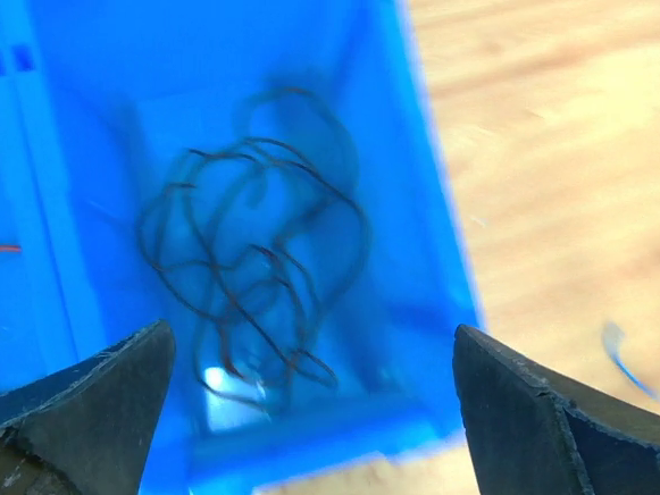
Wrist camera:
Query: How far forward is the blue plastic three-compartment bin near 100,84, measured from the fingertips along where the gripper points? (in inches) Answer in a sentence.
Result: The approach depth from the fingertips to the blue plastic three-compartment bin near 100,84 is about 5.6 in.
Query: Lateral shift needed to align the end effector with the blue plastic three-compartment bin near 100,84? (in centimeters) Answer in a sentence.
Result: The left-right offset of the blue plastic three-compartment bin near 100,84 with respect to the end effector is 10.5 cm left.
